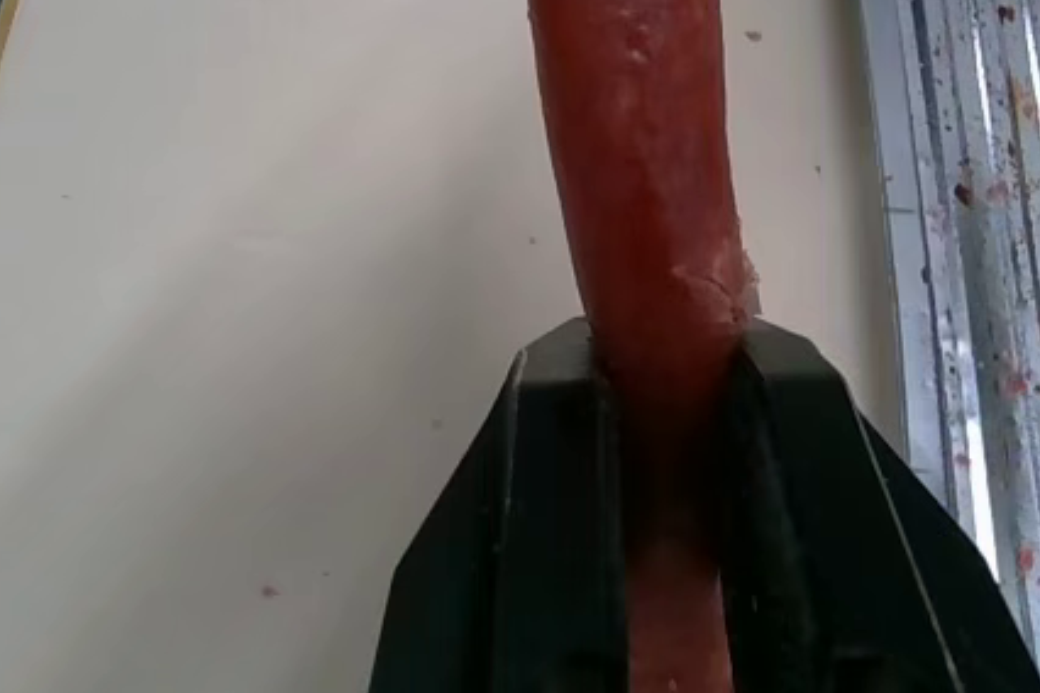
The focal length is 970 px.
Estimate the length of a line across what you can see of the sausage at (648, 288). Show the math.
Actual span ≈ 1.5 cm
Opposite edges: (583, 294), (753, 279)
Span in pixels = √((753 - 583)² + (294 - 279)²) = 171 px
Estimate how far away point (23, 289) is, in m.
0.17
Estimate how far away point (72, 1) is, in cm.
19.8
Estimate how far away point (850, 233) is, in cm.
19.1
